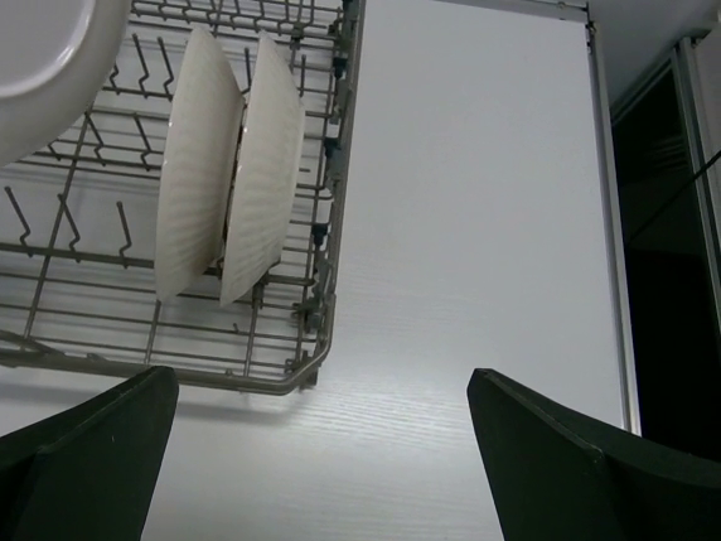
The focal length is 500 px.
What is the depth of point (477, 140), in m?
0.570
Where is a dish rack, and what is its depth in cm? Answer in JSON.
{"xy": [33, 270], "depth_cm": 46.5}
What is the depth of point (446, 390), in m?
0.483
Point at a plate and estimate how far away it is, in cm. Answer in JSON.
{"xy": [207, 104], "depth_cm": 30.1}
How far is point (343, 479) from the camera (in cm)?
45.0
